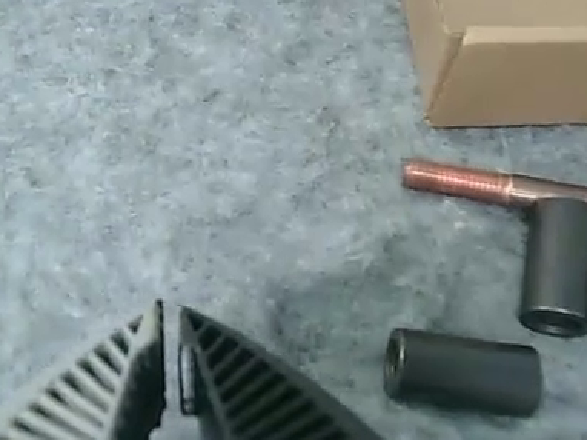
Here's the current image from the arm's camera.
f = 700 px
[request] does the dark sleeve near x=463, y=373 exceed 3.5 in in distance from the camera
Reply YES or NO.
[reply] YES
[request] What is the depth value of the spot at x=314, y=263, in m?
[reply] about 0.189 m
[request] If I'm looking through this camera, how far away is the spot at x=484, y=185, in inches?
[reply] about 7.5 in
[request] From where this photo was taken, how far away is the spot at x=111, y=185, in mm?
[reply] about 190 mm
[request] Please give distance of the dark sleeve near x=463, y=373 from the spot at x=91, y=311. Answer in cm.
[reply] about 9.2 cm
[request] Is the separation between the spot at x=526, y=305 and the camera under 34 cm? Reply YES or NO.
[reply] YES
